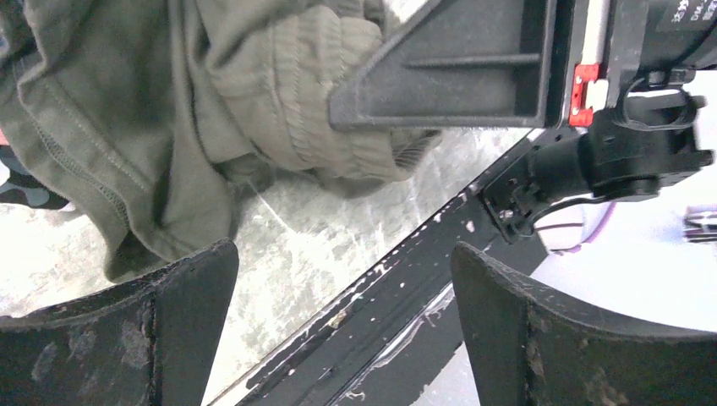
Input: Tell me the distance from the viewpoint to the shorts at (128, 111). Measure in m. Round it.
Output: The depth is 0.20 m.
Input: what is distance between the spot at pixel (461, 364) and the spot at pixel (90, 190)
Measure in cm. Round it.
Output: 32 cm or so.
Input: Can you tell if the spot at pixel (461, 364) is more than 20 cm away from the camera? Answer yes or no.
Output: Yes.
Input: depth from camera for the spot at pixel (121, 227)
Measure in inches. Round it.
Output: 8 in or so.
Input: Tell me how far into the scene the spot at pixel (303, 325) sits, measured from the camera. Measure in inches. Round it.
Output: I'd estimate 11 in.
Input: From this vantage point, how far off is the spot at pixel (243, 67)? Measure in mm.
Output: Estimated at 164 mm.
